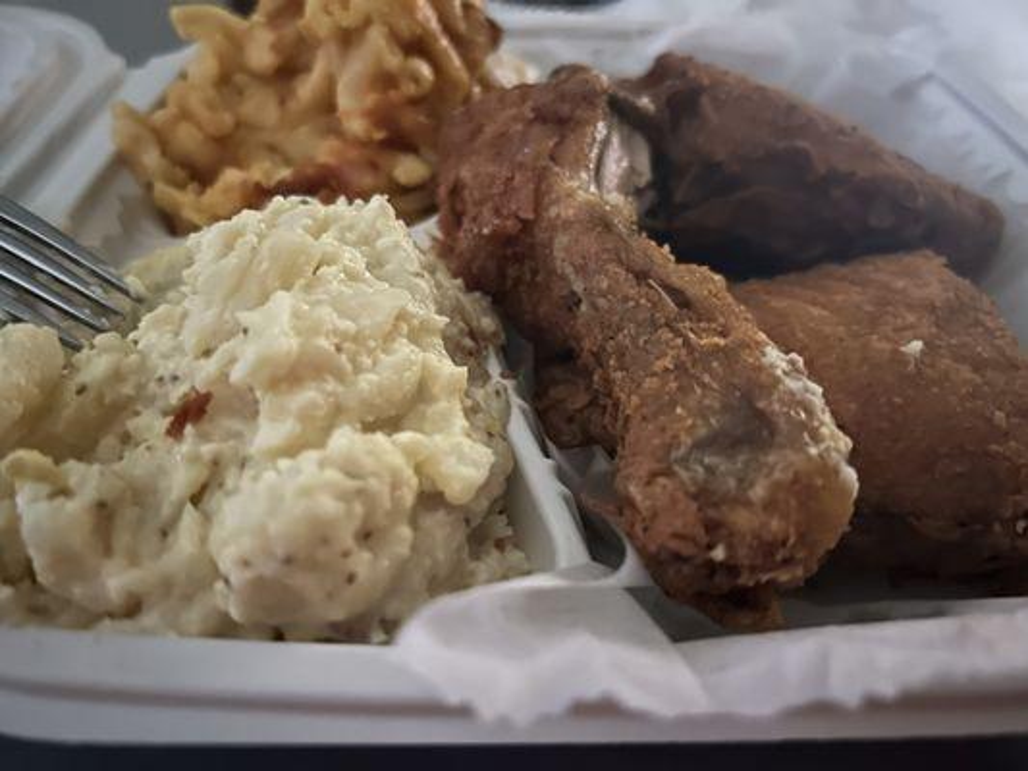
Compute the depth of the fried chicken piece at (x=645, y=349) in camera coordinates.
0.284 m
